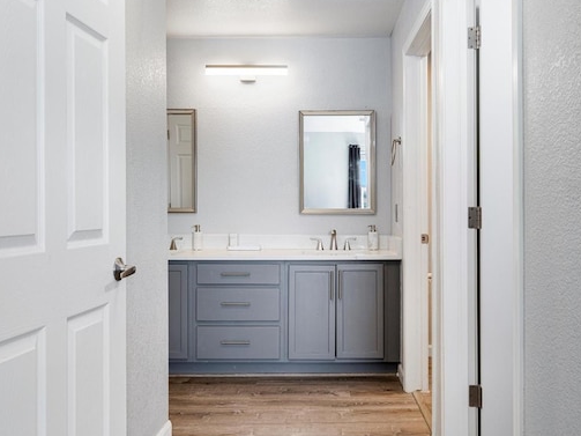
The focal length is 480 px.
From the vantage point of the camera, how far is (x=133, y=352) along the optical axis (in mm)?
1999

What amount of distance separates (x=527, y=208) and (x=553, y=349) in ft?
1.12

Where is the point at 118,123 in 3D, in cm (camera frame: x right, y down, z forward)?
(-52, -29, 150)

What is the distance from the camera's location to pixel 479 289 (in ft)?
6.54

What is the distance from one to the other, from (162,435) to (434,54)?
2.19 m

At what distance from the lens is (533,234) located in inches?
44.8

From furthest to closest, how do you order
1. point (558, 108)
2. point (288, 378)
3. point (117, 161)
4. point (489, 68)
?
point (288, 378) → point (489, 68) → point (117, 161) → point (558, 108)

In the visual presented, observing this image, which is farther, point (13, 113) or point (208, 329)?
point (208, 329)

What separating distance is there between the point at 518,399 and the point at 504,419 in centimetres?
90

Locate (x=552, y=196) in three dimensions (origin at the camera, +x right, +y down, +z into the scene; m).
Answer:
(0.57, -0.05, 1.03)

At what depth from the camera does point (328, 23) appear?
138 inches

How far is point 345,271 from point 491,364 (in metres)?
1.42

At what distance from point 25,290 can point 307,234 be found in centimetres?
285

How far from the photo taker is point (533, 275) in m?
1.14

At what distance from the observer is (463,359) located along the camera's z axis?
2000 mm

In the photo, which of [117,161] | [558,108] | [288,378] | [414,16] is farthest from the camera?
[288,378]

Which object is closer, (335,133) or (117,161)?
(117,161)

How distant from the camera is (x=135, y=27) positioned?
2025mm

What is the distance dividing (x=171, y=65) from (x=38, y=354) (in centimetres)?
319

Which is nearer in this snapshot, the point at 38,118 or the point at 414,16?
the point at 38,118

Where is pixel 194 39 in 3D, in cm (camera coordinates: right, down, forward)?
(-76, -141, 387)

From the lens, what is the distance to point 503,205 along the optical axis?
6.41 ft

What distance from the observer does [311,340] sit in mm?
3337
